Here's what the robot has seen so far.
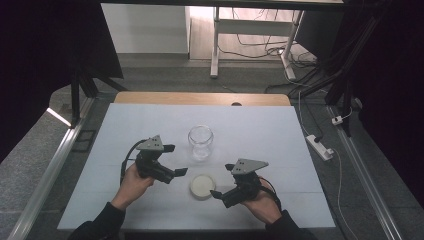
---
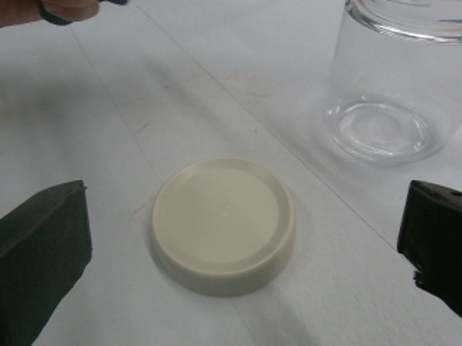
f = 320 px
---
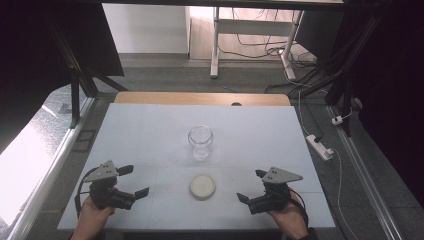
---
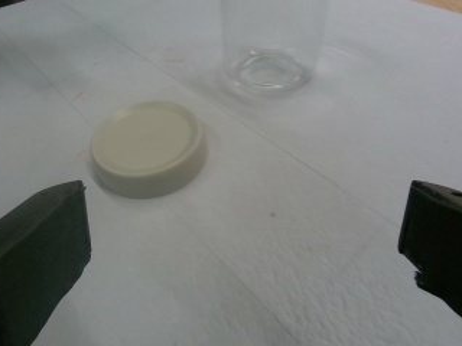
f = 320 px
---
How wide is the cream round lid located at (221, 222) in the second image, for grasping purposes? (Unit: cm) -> That'd be about 7.8cm.
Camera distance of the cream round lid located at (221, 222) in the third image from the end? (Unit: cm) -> About 17.2cm.
